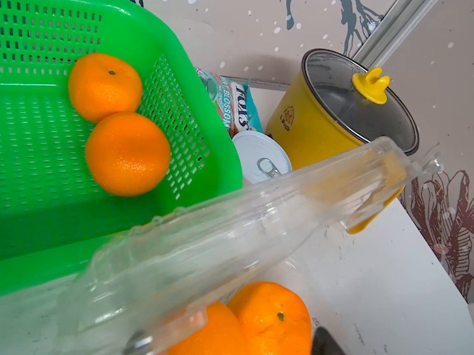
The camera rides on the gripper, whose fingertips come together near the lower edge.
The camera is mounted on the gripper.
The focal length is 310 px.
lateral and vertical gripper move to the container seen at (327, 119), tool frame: right by 108 millimetres and down by 24 millimetres
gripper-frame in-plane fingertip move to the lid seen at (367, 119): right by 155 millimetres and down by 27 millimetres
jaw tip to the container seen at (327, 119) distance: 283 millimetres
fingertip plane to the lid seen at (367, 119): 269 millimetres
